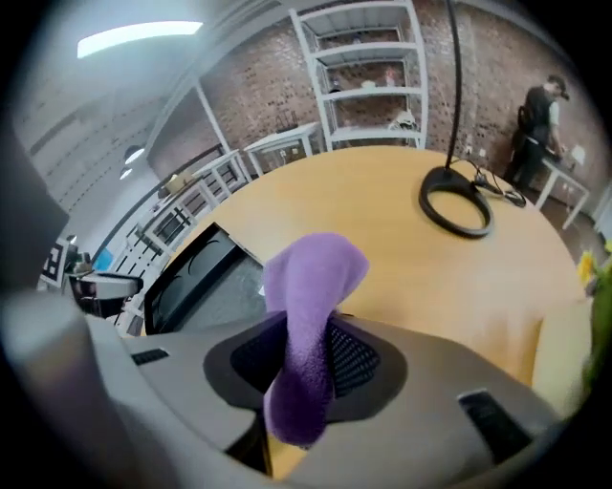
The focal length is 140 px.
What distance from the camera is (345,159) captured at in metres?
0.388

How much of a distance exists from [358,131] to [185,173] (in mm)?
1925

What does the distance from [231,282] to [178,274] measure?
0.166m

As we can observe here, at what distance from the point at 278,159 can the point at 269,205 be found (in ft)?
7.116

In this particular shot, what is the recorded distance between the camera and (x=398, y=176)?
26.8 cm

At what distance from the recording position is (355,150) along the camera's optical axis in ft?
1.418

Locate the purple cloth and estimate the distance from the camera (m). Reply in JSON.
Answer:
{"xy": [313, 286], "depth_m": 0.088}

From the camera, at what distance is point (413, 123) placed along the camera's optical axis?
0.921m

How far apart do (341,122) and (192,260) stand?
2187mm

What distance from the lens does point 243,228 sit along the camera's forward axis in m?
0.293

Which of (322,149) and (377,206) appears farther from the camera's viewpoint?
(322,149)

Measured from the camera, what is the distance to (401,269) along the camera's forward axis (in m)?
0.153

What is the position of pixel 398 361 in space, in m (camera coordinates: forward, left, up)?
(0.042, -0.036, -0.048)

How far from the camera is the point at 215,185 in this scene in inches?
100.15

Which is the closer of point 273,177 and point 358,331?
point 358,331

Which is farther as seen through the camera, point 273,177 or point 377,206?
point 273,177

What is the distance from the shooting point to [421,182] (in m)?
0.239

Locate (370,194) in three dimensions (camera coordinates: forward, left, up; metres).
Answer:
(0.253, -0.120, 0.090)
